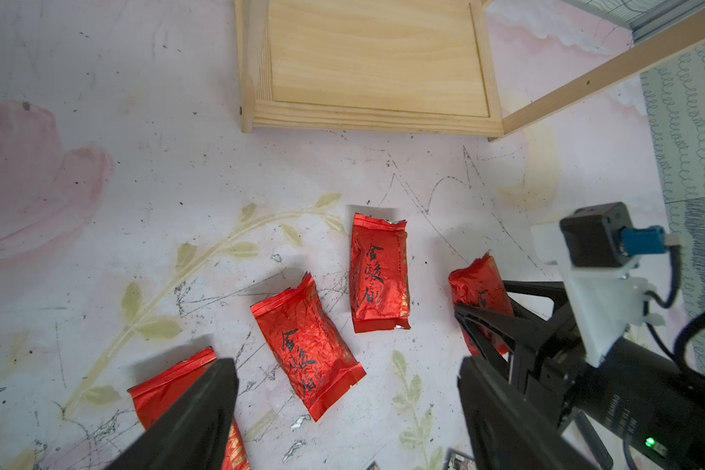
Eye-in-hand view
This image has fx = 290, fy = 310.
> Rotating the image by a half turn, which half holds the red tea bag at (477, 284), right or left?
Left
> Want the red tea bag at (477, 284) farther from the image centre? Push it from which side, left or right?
Left
